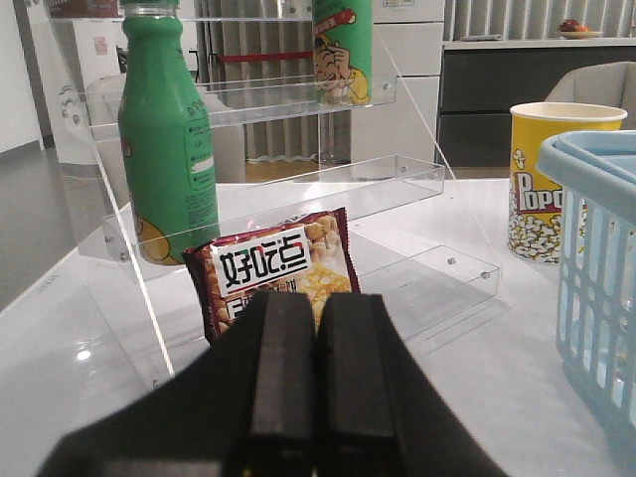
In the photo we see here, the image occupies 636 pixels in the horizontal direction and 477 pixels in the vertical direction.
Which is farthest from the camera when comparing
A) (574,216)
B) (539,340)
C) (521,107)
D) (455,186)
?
(455,186)

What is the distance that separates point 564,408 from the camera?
36.7 cm

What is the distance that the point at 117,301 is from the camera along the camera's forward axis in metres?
0.535

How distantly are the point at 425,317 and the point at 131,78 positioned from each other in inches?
13.49

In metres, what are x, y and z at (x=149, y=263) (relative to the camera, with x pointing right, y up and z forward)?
(-0.129, -0.036, 0.372)

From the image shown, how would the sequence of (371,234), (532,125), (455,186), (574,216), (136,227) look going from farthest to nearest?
(455,186) → (371,234) → (532,125) → (136,227) → (574,216)

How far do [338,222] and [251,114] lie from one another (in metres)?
0.146

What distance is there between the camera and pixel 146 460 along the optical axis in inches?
2.30

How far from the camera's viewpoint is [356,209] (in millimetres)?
480

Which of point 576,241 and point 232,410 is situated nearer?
point 232,410

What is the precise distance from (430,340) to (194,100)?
29.5 cm

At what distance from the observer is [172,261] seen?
0.374m

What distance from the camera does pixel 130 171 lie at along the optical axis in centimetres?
36.4

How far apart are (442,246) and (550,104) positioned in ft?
0.726

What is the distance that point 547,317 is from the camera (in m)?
0.485

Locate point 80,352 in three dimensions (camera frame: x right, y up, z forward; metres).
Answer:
(-0.217, -0.124, 0.449)

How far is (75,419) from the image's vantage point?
1.210 ft

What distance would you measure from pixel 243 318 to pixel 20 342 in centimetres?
46.2

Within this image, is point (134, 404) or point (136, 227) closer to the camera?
point (134, 404)

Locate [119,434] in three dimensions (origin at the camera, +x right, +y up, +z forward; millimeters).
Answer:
(-25, -28, 63)

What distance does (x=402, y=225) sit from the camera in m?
0.728

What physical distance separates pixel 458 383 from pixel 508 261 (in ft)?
0.816

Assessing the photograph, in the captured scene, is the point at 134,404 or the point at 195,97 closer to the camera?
the point at 134,404
